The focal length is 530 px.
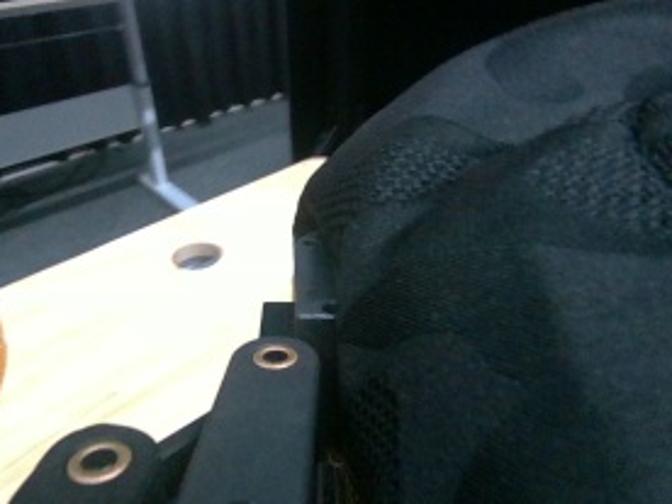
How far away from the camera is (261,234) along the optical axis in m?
0.545

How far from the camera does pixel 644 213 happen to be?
0.225 ft

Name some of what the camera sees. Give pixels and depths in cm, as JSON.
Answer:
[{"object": "fabric", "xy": [568, 303], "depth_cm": 6.4}]

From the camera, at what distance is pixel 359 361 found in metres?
0.077

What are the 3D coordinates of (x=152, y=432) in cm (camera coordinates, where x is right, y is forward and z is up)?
(-12.2, 34.0, -11.9)

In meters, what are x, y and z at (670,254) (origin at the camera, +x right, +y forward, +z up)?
(0.039, 0.065, 0.000)

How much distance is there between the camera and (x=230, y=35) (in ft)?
7.820

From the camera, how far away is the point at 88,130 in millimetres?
1666

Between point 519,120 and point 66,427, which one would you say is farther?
point 66,427

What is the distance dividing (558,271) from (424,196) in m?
0.025

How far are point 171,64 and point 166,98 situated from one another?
0.145 meters

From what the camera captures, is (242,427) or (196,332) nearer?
(242,427)

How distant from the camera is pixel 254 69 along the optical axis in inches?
101.09

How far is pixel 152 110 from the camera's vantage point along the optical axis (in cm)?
175.0

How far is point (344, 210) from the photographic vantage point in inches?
3.67

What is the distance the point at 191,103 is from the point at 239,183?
675 mm

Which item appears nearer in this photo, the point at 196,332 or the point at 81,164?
the point at 196,332

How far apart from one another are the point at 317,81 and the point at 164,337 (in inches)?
48.05
